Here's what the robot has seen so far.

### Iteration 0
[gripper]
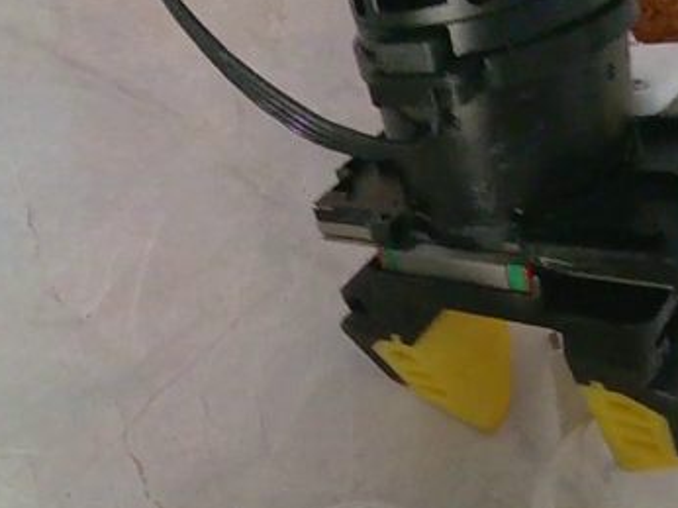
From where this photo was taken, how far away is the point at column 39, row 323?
25.8 centimeters.
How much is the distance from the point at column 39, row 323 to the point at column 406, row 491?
13.5 centimeters.
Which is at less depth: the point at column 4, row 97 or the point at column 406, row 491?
The point at column 406, row 491.
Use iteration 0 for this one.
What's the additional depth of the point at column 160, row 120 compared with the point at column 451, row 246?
15.2 centimeters.

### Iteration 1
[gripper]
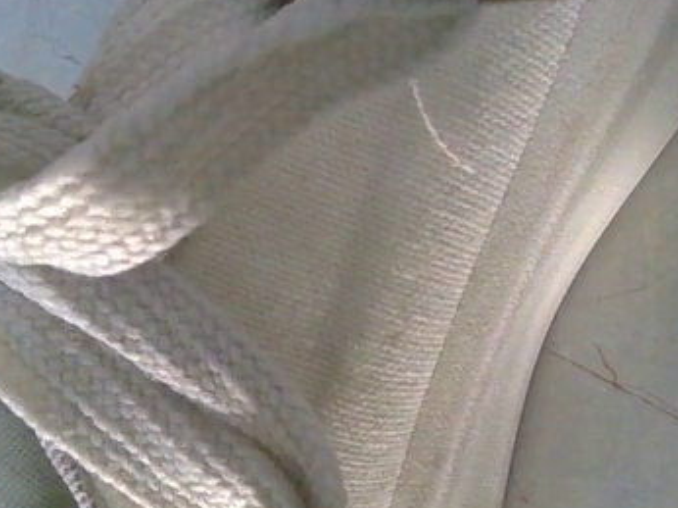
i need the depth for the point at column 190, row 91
7.4 centimeters.
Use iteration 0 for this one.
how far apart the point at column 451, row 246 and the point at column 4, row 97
23.5 centimeters.
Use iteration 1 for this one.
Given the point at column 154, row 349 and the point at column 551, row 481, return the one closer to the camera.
The point at column 154, row 349.
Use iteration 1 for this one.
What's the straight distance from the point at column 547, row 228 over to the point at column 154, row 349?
6.9 centimeters.
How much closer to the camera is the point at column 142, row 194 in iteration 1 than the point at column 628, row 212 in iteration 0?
8.7 centimeters.
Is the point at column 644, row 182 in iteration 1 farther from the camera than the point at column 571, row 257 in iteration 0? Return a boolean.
False
